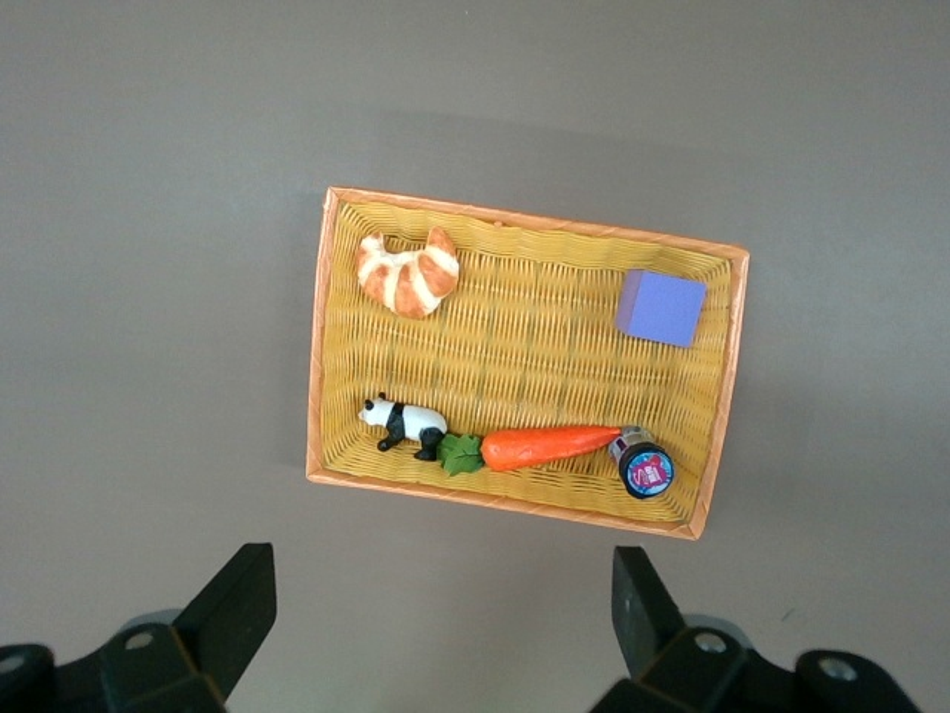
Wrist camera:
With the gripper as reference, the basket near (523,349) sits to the right.
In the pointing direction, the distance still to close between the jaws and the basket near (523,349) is 0.44 m.
